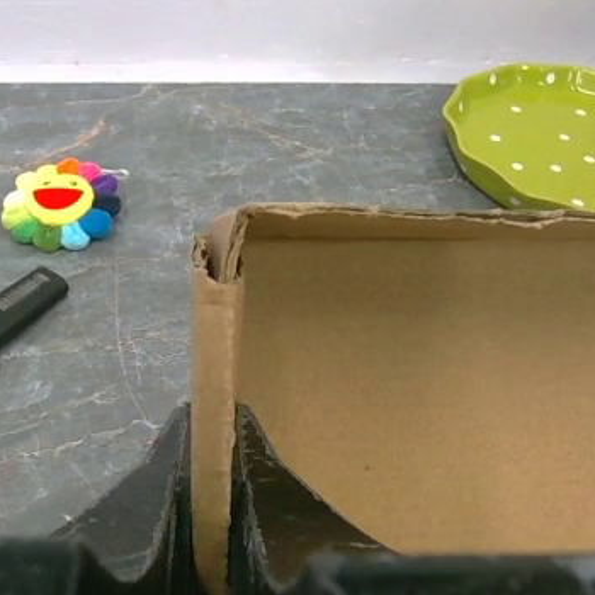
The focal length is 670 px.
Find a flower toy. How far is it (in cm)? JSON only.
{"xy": [62, 206], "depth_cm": 39.5}
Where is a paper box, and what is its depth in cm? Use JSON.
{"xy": [483, 381], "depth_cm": 16.5}
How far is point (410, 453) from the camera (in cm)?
16.1
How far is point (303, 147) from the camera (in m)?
0.470
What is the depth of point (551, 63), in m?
0.510
